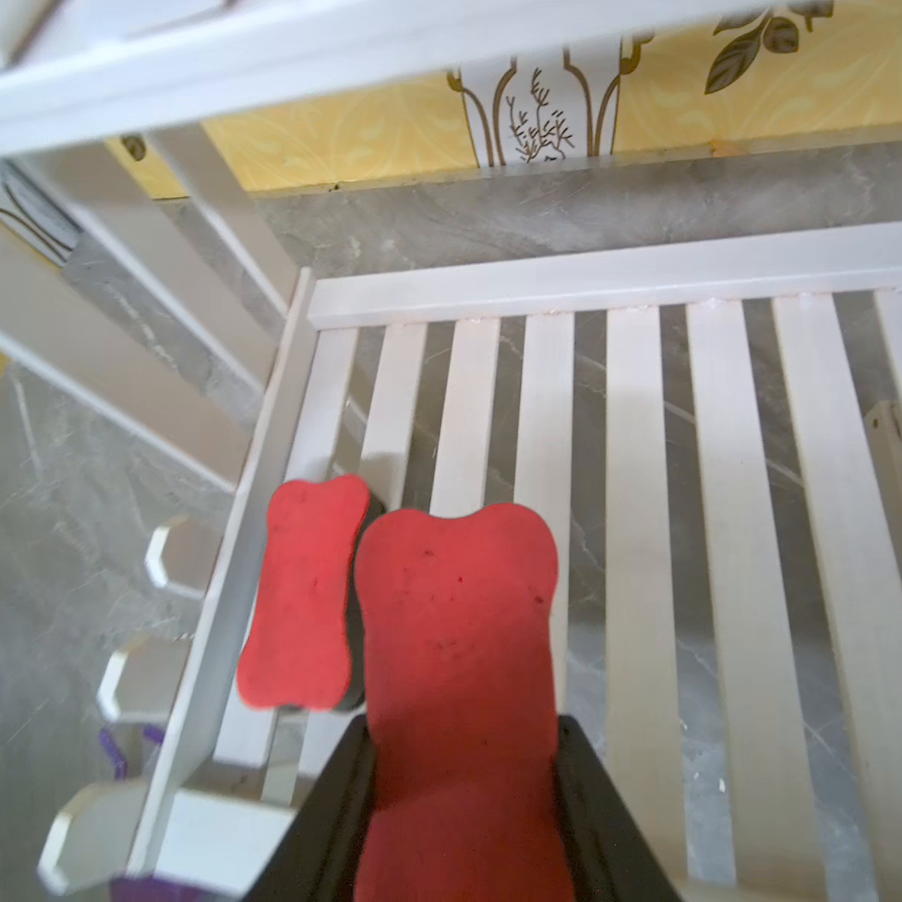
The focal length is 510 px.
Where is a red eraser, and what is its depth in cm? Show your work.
Location: (452, 580)
Opposite edges: (367, 703), (555, 703)
Apparent size = 555 - 367 = 188 px
Actual size ≈ 3.1 cm
Distance = focal length · actual size / apparent size = 510 · 3.1 / 188 = 8.4 cm
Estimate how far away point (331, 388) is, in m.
0.219
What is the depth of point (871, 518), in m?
0.151
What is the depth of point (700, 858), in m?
0.228
